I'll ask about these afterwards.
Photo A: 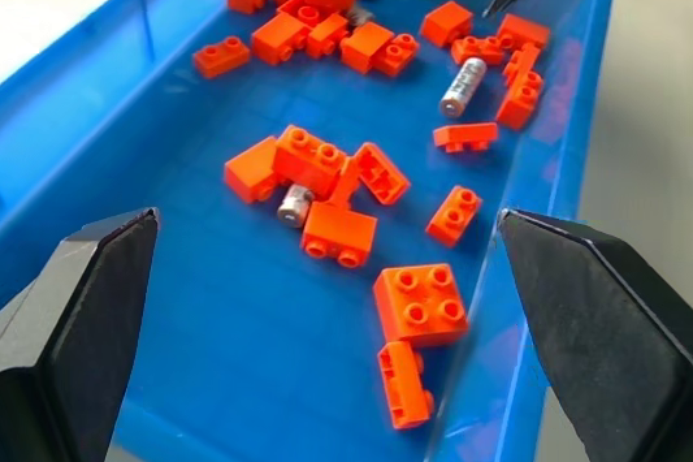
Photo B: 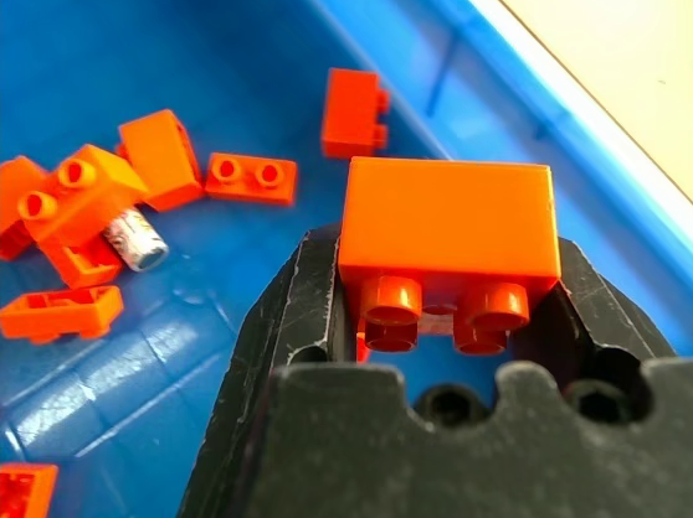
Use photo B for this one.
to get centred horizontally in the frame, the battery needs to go right.
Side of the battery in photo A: right.
